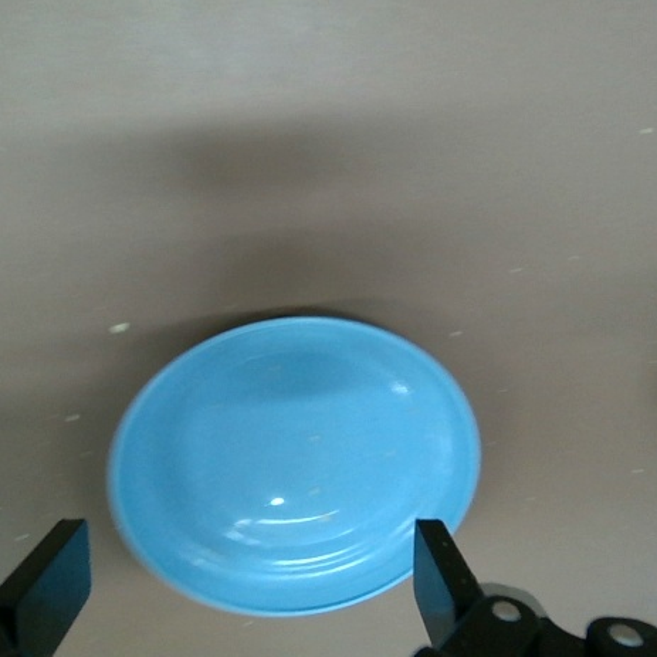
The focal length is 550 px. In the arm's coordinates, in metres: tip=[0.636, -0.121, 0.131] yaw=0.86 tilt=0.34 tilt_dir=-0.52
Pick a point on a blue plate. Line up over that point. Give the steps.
Blue plate: at (278, 459)
Spot straight below the gripper: (250, 342)
Offset right in the picture ≈ 0.013 m
Offset up in the picture ≈ -0.078 m
Picture right, in the arm's axes = (cos(yaw), sin(yaw)) = (cos(0.86), sin(0.86)) = (0.652, 0.758)
Picture up, in the arm's axes = (-sin(yaw), cos(yaw)) = (-0.758, 0.652)
Move = offset right · picture right + offset up · picture up = 0.013 · (0.652, 0.758) + (-0.078) · (-0.758, 0.652) = (0.068, -0.041) m
Goal = tip + move = (0.636, -0.121) + (0.068, -0.041) = (0.704, -0.162) m
Distance to move = √(0.068² + (-0.041)²) = 0.079 m
Lined up to begin with (within 0.02 m)? 0.079 ≥ 0.02, so no
